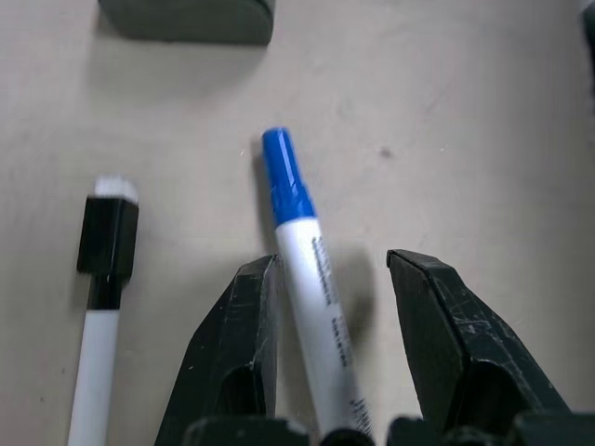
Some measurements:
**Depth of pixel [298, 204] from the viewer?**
Approximately 11 centimeters.

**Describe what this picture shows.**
A dark two-fingered gripper is positioned over a white marker with a blue cap on a pale surface, with another white marker to the left and part of a dark greyish object at the top.

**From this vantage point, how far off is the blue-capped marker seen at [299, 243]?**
Estimated at 11 centimeters.

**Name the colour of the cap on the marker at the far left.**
The cap on the marker at the far left is black.

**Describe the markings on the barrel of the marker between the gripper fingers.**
The white barrel has dark printed text running along its length.

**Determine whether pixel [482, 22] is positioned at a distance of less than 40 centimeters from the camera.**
yes

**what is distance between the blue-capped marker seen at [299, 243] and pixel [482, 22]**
Close to 12 centimeters.

